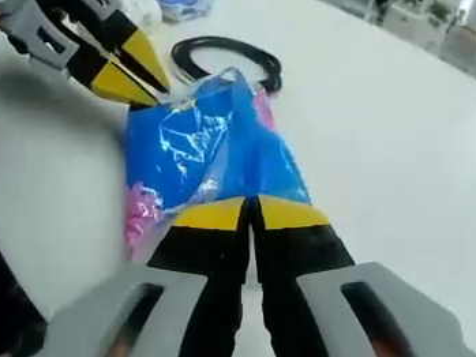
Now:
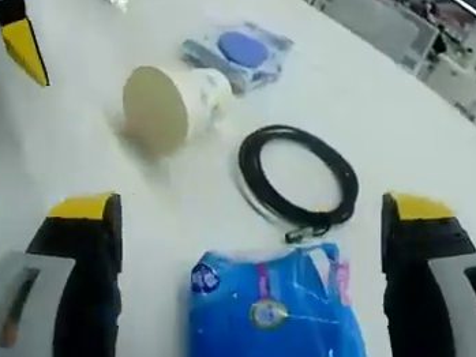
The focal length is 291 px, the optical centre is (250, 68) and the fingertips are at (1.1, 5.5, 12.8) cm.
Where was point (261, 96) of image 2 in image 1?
[191, 24]
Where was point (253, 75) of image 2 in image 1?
[183, 10]
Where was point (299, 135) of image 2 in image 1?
[227, 43]
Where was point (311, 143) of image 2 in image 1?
[240, 48]
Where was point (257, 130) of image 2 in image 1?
[186, 39]
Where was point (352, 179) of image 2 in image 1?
[277, 65]
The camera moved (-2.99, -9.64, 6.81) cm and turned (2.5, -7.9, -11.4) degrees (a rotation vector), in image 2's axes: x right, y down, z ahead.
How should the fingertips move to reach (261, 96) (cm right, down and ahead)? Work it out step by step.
In image 1: (191, 24)
Lens distortion: small
With the camera's turn undone = (191, 24) rotated by (-2.5, 7.9, 11.4) degrees = (240, 31)
Parallax in y = 31 - 96 = -65 px
Pixels from centre = 31 - 68 = -37 px
Depth = (focal length * move down - pixels from centre * move ahead) / parallax = (291 * (-9.64) - (-37) * 6.81) / (-65) = (-2805.24 - (-251.97)) / (-65) = -2553.27 / (-65) = 39.3 cm
Right of the camera = (x - centre x) * depth / focal length = (261 - 250) * 39.3 / 291 = 1.5 cm
Down from the camera = (y - centre y) * depth / focal length = (96 - 68) * 39.3 / 291 = 3.8 cm
Offset = (right, down, depth) - fingertips = (1.5, 3.8, 39.3) - (1.1, 5.5, 12.8) = (0.4, -1.7, 26.5) cm
Would closing now pinch that exact spot? no
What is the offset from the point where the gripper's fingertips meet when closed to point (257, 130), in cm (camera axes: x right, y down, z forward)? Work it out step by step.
In image 1: (186, 39)
Lens distortion: small
With the camera's turn undone = (186, 39) rotated by (-2.5, 7.9, 11.4) degrees = (233, 44)
Parallax in y = 44 - 130 = -86 px
Pixels from centre = 44 - 68 = -24 px
Depth = (focal length * move down - pixels from centre * move ahead) / parallax = (291 * (-9.64) - (-24) * 6.81) / (-86) = (-2805.24 - (-163.44)) / (-86) = -2641.8 / (-86) = 30.7 cm
Right of the camera = (x - centre x) * depth / focal length = (257 - 250) * 30.7 / 291 = 0.7 cm
Down from the camera = (y - centre y) * depth / focal length = (130 - 68) * 30.7 / 291 = 6.5 cm
Offset = (right, down, depth) - fingertips = (0.7, 6.5, 30.7) - (1.1, 5.5, 12.8) = (-0.4, 1.0, 17.9) cm
Would closing now pinch that exact spot? no
